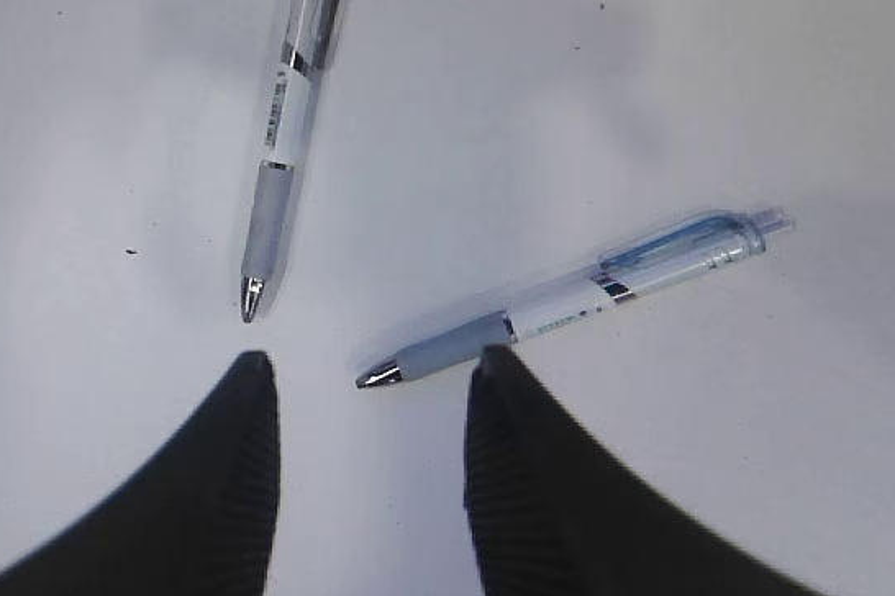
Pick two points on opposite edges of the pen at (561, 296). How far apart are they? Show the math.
Actual size ≈ 14.4 cm
Endpoints: (371, 368), (784, 213)
Apparent size = √((784 − 371)² + (368 − 213)²) = 441 px
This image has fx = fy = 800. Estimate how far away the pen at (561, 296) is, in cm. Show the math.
Distance = focal length × actual size / apparent size = 800 × 14.4 / 441 = 26.1 cm
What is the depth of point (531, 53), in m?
0.27
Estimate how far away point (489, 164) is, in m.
0.27
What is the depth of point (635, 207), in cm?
26.7
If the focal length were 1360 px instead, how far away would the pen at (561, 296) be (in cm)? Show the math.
Distance = focal length × actual size / apparent size = 1360 × 14.4 / 441 = 44.4 cm
